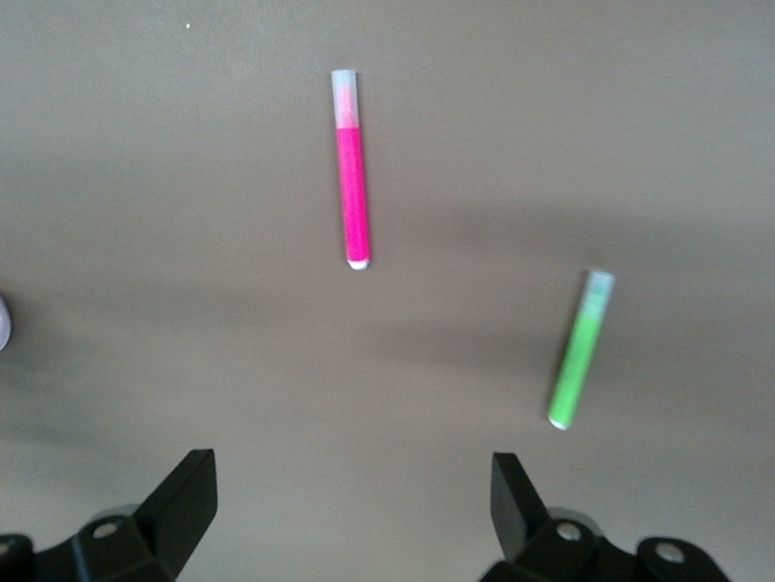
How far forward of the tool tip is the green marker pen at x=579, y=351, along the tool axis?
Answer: 19.3 cm
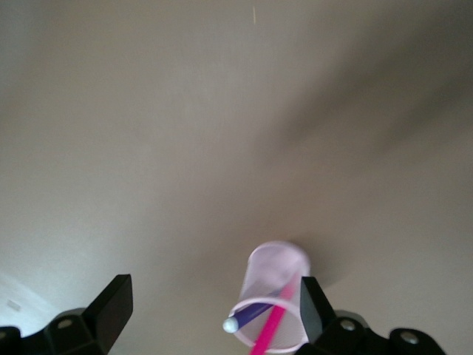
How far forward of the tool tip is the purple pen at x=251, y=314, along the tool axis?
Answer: 14.7 cm
